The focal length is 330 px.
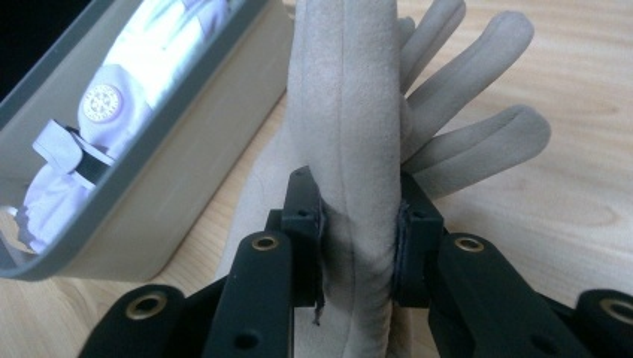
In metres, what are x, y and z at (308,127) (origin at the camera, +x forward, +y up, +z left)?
(0.082, 0.013, 0.002)

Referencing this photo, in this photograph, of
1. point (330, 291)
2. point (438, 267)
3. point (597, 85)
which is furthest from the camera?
point (597, 85)

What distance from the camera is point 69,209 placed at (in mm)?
221

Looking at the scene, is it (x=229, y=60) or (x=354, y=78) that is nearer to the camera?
(x=354, y=78)

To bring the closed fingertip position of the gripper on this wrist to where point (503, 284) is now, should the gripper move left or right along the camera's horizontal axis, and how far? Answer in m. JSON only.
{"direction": "right", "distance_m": 0.026}

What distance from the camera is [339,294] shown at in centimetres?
9.2

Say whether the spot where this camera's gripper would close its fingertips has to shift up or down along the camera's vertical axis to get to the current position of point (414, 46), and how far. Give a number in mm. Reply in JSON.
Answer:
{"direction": "up", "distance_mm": 58}

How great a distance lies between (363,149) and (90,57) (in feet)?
1.136

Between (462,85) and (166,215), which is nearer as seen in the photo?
(462,85)

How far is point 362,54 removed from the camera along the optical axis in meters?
0.073

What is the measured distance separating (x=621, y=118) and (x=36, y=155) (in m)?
0.452

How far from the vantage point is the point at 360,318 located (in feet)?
0.300

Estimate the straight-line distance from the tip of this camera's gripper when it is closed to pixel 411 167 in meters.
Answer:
0.027

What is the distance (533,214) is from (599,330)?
0.145m

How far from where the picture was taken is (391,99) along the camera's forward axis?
74mm

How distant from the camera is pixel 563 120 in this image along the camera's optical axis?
19.2cm

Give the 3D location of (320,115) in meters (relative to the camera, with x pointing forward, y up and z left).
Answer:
(0.078, 0.015, -0.001)

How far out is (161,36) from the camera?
243 millimetres

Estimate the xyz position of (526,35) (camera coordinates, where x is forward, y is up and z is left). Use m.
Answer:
(0.106, 0.047, -0.069)

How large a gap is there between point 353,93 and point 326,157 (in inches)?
0.68

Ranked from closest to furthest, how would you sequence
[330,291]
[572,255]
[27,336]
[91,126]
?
[330,291], [572,255], [91,126], [27,336]

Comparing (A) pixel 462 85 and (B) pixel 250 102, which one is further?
(B) pixel 250 102

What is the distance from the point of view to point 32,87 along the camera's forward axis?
0.288 meters

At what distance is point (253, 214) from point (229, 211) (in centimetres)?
12.8

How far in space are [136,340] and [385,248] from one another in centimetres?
5.8

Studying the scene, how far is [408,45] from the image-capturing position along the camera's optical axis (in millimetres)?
129

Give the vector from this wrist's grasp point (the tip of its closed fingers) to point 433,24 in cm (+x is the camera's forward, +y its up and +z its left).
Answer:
(1.2, 6.6, -3.6)
